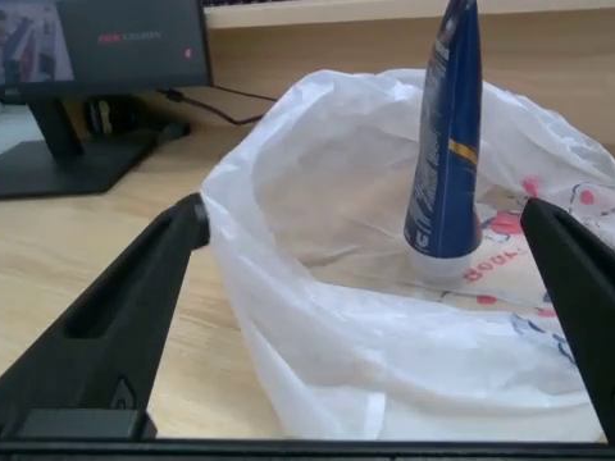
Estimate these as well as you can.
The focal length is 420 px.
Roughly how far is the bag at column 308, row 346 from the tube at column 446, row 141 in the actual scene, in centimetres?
Best guess: 14.1 centimetres.

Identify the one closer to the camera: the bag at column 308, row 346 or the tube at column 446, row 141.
It's the bag.

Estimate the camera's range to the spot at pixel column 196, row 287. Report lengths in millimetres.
It's roughly 348 millimetres from the lens.

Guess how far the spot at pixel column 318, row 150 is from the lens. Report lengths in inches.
Estimated at 12.8 inches.

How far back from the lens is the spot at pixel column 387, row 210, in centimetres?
I'd estimate 36.1 centimetres.

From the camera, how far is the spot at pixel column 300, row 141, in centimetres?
I'd say 29.2 centimetres.

